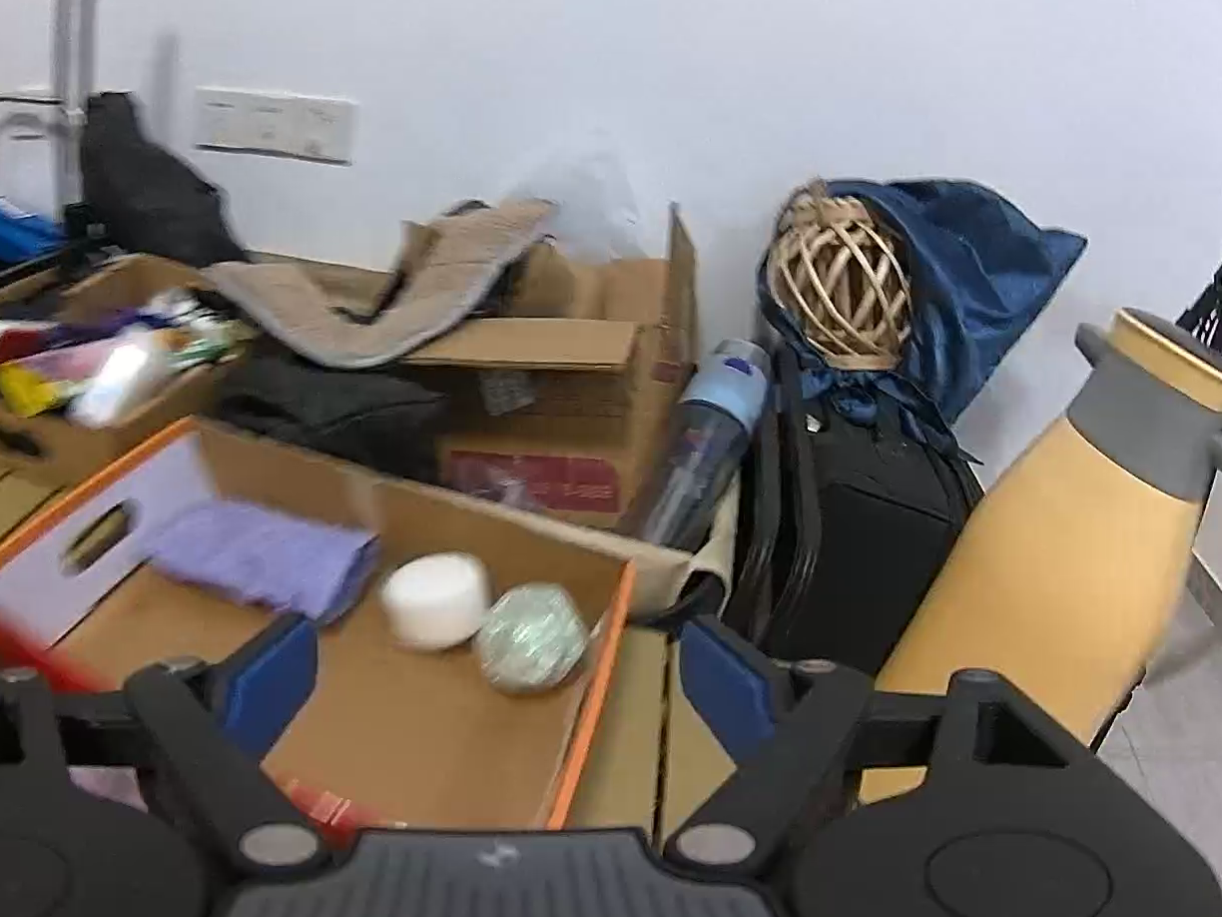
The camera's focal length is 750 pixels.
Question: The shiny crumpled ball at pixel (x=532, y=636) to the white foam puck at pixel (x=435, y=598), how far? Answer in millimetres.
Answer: About 68 millimetres apart.

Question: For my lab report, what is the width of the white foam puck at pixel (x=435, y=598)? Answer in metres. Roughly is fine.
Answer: The white foam puck at pixel (x=435, y=598): about 0.06 metres.

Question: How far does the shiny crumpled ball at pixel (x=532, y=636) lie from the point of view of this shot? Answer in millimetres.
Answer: Somewhere near 398 millimetres.

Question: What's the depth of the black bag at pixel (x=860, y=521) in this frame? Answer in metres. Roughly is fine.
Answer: The depth is 0.63 metres.

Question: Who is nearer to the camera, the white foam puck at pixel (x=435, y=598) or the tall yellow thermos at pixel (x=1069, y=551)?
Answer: Closer: the tall yellow thermos

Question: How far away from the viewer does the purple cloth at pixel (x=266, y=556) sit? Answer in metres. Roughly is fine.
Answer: Close to 0.44 metres.

